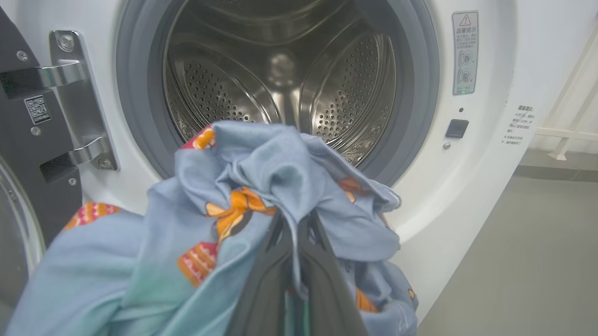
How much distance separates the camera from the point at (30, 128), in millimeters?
187 millimetres
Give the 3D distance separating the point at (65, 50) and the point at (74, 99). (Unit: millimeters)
43 millimetres
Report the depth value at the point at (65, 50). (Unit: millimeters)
214 millimetres
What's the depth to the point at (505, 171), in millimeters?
307 millimetres
